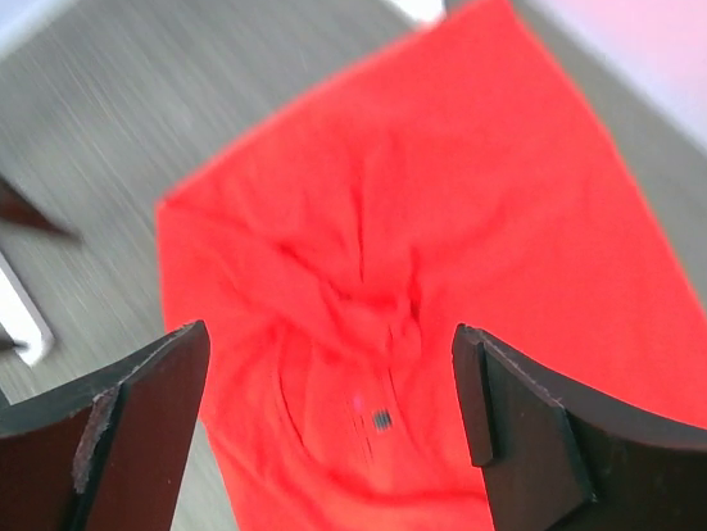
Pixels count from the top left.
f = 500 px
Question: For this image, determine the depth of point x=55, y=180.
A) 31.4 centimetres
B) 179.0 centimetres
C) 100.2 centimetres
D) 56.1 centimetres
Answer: D)

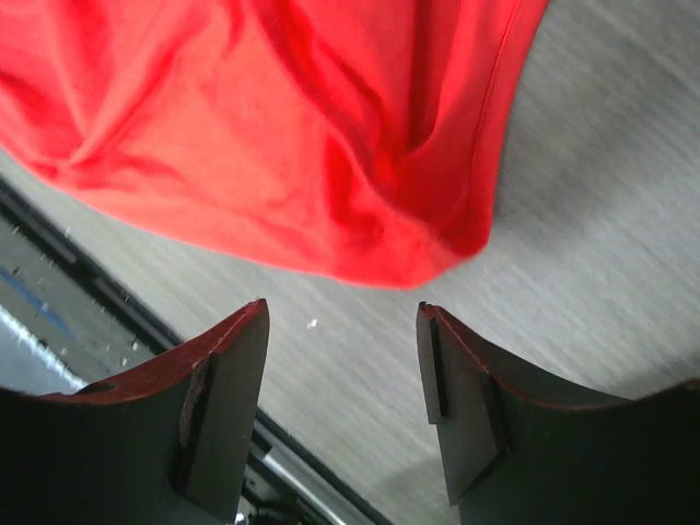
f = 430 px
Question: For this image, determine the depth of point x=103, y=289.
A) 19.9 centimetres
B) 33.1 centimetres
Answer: B)

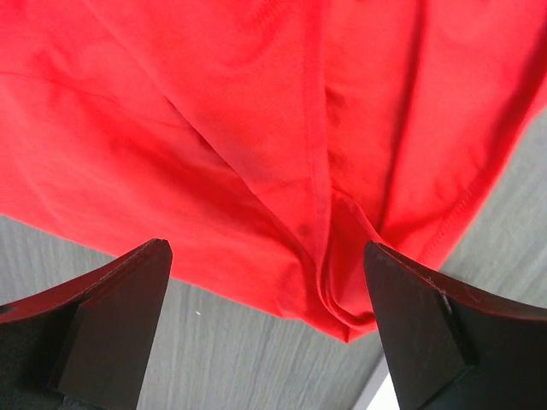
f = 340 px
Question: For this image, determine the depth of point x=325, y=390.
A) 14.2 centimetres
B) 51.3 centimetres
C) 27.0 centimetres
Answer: C)

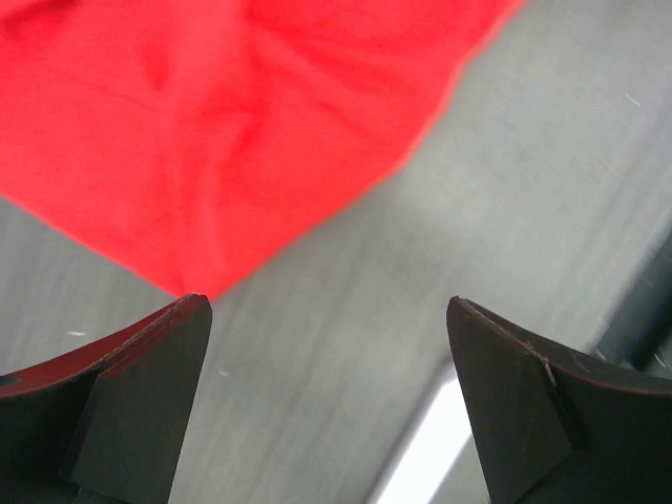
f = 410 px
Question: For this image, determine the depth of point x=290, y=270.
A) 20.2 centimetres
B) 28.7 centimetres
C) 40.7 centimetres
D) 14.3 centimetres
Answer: B)

